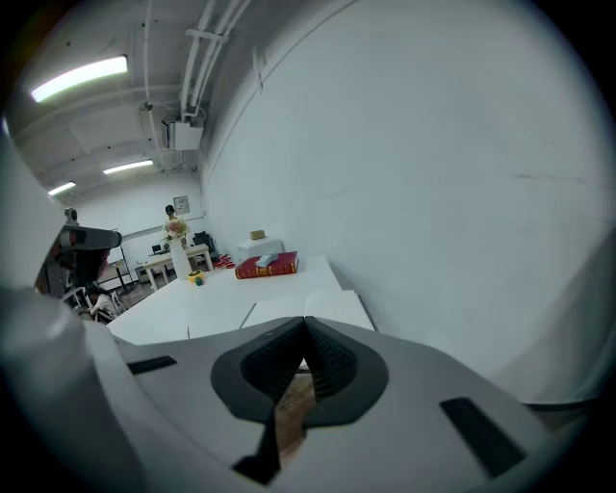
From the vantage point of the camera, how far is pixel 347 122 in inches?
20.33

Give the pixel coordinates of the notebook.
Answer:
(308, 310)

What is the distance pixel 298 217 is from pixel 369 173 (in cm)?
50.5

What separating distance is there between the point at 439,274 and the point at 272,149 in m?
1.201

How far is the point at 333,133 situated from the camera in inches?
22.89

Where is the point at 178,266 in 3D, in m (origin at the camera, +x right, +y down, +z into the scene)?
(-0.741, 0.122, 0.677)

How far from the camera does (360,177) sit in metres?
0.566

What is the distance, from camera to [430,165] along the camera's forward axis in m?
0.364

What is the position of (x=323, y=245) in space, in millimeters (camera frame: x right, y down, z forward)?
(95, 0, 823)

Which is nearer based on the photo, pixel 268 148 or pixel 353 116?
pixel 353 116

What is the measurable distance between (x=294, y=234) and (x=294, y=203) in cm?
21.2

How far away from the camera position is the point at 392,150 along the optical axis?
0.440 m

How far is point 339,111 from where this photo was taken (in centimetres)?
52.1

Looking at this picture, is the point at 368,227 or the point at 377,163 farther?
the point at 368,227

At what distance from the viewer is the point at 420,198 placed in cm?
42.4

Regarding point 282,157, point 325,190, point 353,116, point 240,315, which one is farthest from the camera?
point 282,157

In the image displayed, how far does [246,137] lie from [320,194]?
1097 mm

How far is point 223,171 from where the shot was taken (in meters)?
1.876
